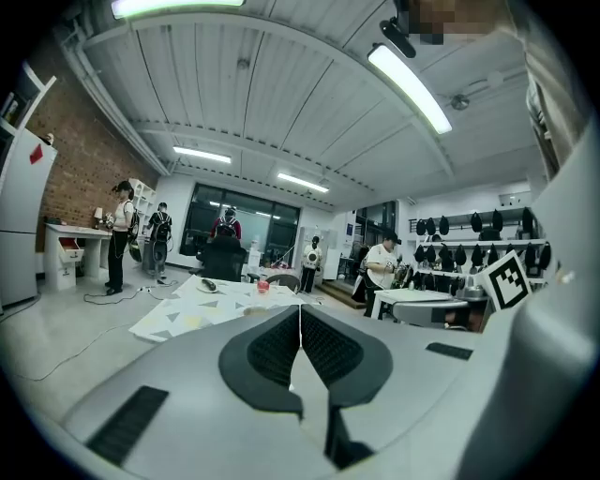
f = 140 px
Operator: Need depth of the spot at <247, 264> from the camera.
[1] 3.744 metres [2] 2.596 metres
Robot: [1]
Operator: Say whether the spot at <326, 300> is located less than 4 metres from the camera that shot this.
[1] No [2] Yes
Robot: [2]
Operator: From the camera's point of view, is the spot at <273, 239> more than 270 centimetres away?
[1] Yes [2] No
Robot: [1]
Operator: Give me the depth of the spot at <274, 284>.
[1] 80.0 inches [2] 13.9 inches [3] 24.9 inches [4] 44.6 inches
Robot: [1]
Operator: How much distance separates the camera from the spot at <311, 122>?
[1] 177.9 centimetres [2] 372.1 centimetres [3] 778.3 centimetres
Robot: [1]
